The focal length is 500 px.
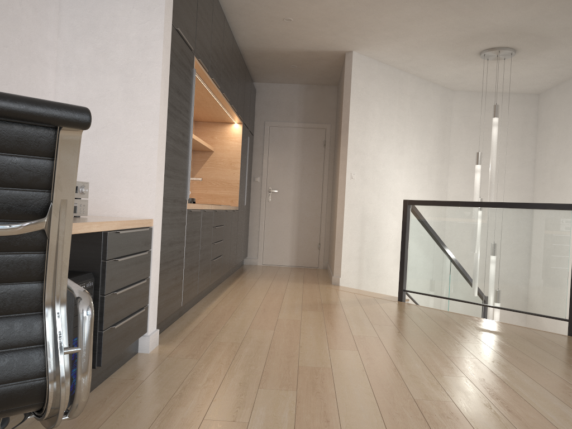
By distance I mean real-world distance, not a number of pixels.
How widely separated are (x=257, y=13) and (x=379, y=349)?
10.9ft

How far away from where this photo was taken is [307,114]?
7.29 m

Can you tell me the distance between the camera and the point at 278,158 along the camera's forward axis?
732 centimetres

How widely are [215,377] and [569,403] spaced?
168 centimetres

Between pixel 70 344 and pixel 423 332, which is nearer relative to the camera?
pixel 70 344

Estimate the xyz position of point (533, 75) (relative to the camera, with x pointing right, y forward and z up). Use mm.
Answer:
(3123, 6259, 1754)

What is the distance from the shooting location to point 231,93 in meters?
5.15

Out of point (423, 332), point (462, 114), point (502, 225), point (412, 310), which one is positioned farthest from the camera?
point (462, 114)

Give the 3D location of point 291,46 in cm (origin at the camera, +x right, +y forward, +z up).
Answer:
(7, 564, 191)

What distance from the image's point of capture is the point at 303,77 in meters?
6.91

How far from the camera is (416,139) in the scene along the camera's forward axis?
6.63m

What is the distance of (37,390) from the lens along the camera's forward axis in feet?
2.96

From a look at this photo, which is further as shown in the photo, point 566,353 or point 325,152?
point 325,152

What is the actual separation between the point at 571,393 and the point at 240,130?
4567mm

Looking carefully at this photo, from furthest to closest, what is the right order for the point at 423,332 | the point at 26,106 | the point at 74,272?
the point at 423,332 > the point at 74,272 > the point at 26,106

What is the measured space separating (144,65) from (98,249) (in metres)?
1.16

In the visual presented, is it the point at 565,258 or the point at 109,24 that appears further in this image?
the point at 565,258

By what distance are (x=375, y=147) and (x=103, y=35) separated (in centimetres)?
388

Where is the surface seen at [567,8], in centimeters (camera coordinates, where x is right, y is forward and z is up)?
(242, 427, 177)

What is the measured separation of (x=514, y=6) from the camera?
4.29 metres

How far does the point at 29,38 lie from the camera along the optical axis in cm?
251

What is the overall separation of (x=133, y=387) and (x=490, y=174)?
4405mm

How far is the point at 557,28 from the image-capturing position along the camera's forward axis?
4702 millimetres
